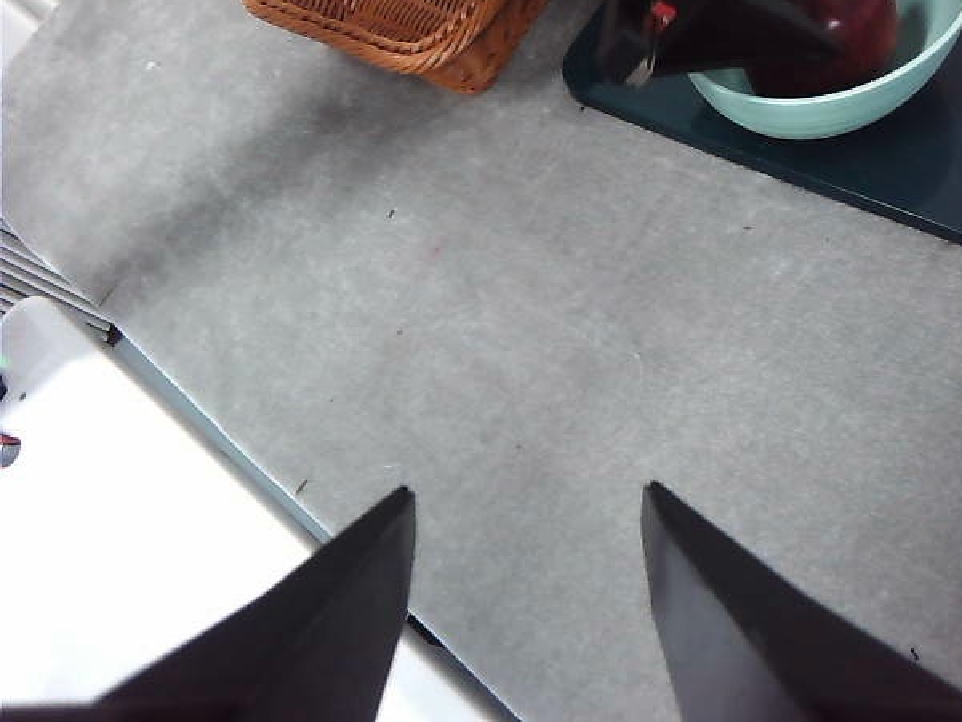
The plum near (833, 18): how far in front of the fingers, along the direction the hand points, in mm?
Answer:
203 millimeters.
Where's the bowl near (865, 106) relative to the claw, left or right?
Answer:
From what I can see, right.
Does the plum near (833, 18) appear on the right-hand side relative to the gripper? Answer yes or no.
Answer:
yes
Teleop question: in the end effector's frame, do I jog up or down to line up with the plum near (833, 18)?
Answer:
It's up in the gripper's frame.
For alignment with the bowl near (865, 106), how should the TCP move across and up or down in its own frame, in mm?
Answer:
Go 131 millimeters right and 53 millimeters up.
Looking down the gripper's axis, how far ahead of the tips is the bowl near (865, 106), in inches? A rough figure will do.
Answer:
Around 7 inches forward.
